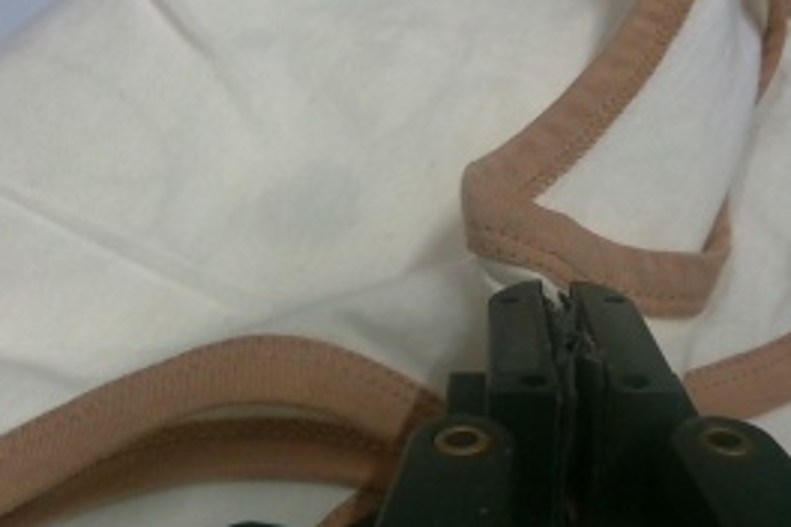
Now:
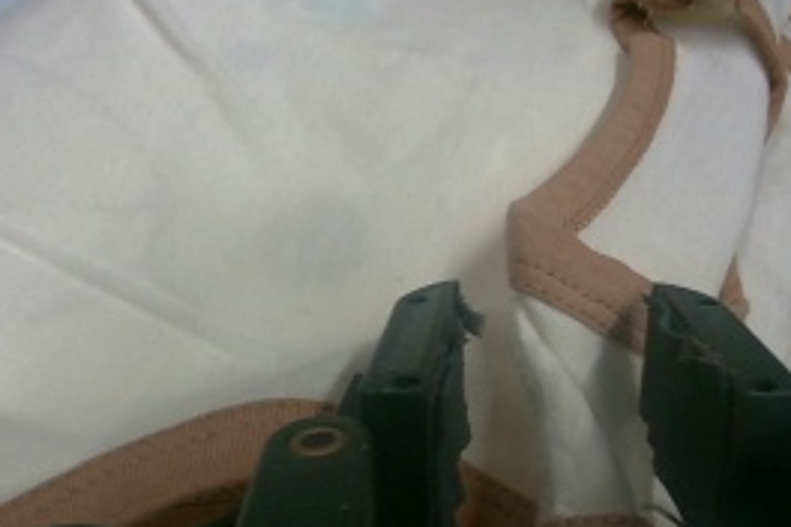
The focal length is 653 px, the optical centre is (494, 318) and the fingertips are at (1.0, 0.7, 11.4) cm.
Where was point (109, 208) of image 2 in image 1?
[123, 180]
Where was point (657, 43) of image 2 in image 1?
[647, 5]
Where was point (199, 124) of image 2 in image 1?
[206, 103]
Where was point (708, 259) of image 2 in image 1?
[689, 209]
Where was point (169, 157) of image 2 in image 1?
[178, 134]
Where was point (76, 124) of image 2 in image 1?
[95, 108]
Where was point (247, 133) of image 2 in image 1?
[250, 109]
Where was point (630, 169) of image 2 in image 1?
[602, 130]
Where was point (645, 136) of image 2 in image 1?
[625, 94]
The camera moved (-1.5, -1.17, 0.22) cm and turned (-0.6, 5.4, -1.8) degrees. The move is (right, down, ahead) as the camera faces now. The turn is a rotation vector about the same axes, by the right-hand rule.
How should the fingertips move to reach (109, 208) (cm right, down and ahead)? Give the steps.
Same point in image 1: (123, 180)
Lens distortion: small
With the camera's turn undone = (123, 180) rotated by (0.6, -5.4, 1.8) degrees = (41, 151)
Shift in x = 41 - 109 = -68 px
Pixels from centre = 41 - 494 = -453 px
Depth = (focal length × move right - pixels from centre × move ahead) / shift = (653 × (-1.5) - (-453) × 0.22) / (-68) = (-979.5 - (-99.66)) / (-68) = -879.84 / (-68) = 12.9 cm
Right of the camera = (x - centre x) × depth / focal length = (109 - 494) × 12.9 / 653 = -7.6 cm
Down from the camera = (y - centre y) × depth / focal length = (208 - 318) × 12.9 / 653 = -2.2 cm
From the fingertips = (right, down, depth) - fingertips = (-7.6, -2.2, 12.9) - (1.0, 0.7, 11.4) = (-8.6, -2.9, 1.5) cm
Would closing now pinch that exact spot? no
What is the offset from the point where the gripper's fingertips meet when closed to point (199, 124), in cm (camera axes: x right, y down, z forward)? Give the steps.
Same point in image 1: (206, 103)
Lens distortion: small
With the camera's turn undone = (206, 103) rotated by (0.6, -5.4, 1.8) degrees = (135, 74)
Shift in x = 135 - 199 = -64 px
Pixels from centre = 135 - 494 = -359 px
Depth = (focal length × move right - pixels from centre × move ahead) / shift = (653 × (-1.5) - (-359) × 0.22) / (-64) = (-979.5 - (-78.98)) / (-64) = -900.52 / (-64) = 14.1 cm
Right of the camera = (x - centre x) × depth / focal length = (199 - 494) × 14.1 / 653 = -6.4 cm
Down from the camera = (y - centre y) × depth / focal length = (124 - 318) × 14.1 / 653 = -4.2 cm
From the fingertips = (right, down, depth) - fingertips = (-6.4, -4.2, 14.1) - (1.0, 0.7, 11.4) = (-7.4, -4.9, 2.7) cm
Would closing now pinch that exact spot? no
